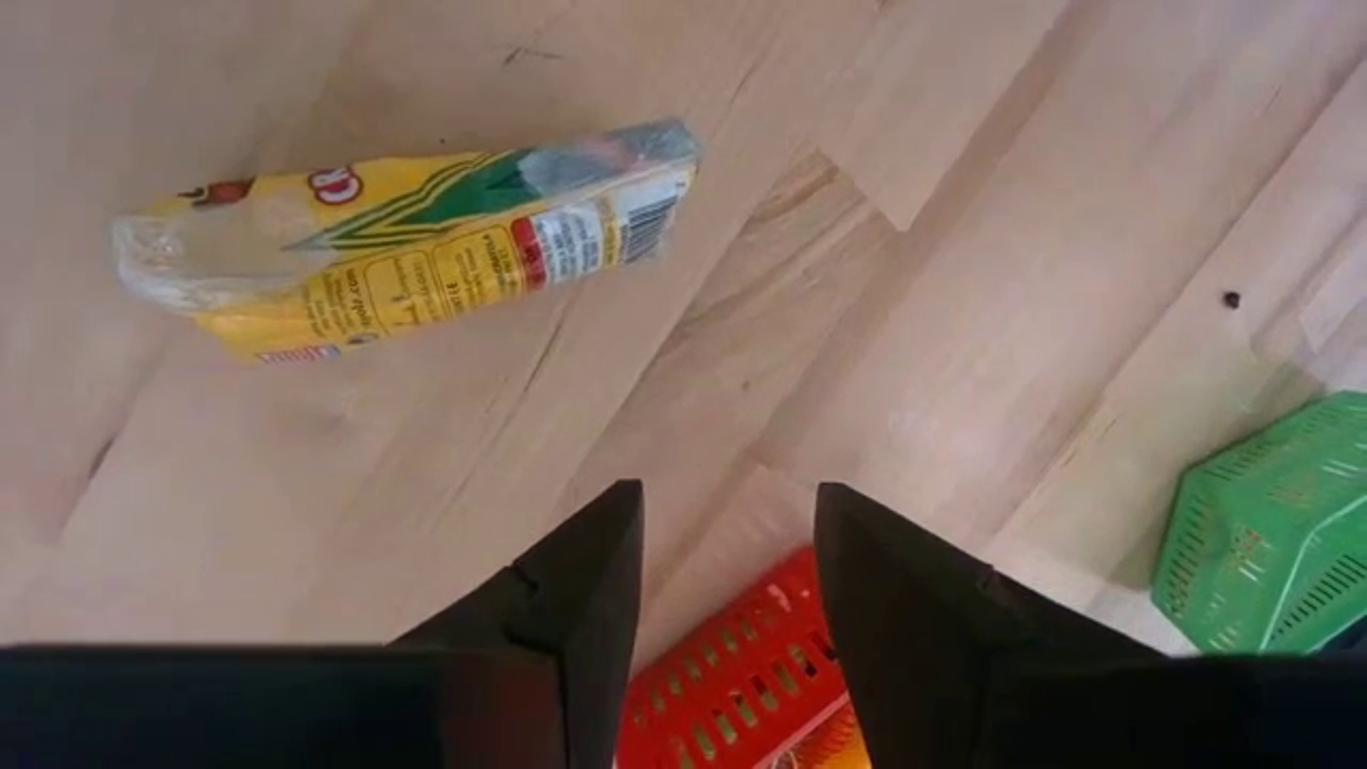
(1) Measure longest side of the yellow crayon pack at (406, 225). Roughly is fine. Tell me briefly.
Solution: Around 91 millimetres, longest side.
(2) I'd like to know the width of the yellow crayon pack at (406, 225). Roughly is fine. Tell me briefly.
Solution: 30 millimetres wide.
